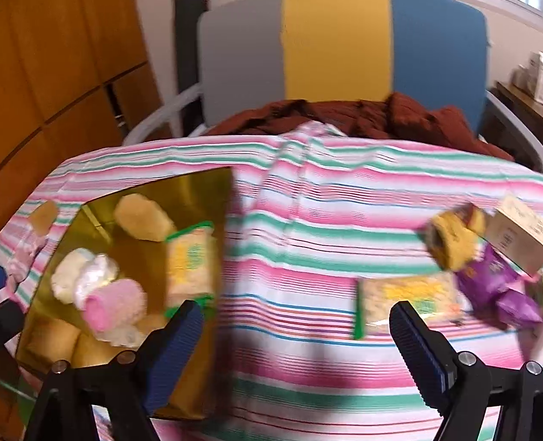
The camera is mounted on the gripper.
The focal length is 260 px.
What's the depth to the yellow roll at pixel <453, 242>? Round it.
21 centimeters.
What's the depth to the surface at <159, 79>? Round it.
125 centimeters.
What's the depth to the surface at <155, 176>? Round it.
43 centimeters.
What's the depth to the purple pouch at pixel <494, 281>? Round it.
18 centimeters.
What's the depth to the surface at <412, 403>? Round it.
14 centimeters.
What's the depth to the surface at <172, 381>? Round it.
7 centimeters.
